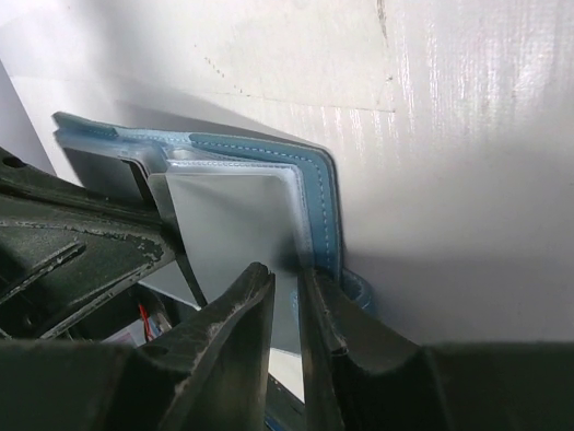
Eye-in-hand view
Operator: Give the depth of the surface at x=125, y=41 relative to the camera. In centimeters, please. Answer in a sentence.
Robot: From the viewpoint of this photo, the surface at x=125, y=41 is 19.2 centimeters away.
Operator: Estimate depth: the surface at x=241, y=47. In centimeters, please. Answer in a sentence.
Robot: Looking through the camera, the surface at x=241, y=47 is about 13.0 centimeters away.
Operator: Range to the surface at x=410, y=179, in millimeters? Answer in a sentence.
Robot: Seen from the camera, the surface at x=410, y=179 lies at a depth of 103 millimeters.
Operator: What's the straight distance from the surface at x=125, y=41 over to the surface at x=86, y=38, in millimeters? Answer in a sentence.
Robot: The real-world distance between the surface at x=125, y=41 and the surface at x=86, y=38 is approximately 54 millimeters.
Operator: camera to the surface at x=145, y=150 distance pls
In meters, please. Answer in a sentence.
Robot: From the lens, the surface at x=145, y=150 is about 0.167 meters away.
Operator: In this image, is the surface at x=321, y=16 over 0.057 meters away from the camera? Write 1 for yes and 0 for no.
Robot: 1
